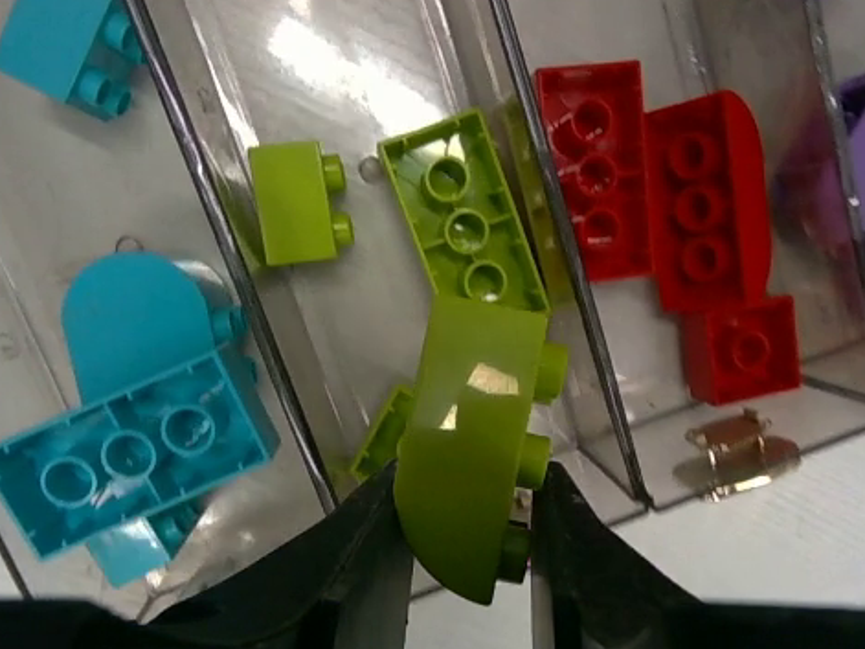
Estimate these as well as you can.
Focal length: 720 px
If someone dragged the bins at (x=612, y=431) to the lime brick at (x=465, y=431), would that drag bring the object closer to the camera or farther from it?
Closer
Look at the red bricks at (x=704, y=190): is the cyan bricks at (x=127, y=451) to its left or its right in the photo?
Left
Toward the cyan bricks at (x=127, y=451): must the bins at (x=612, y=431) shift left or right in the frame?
Left
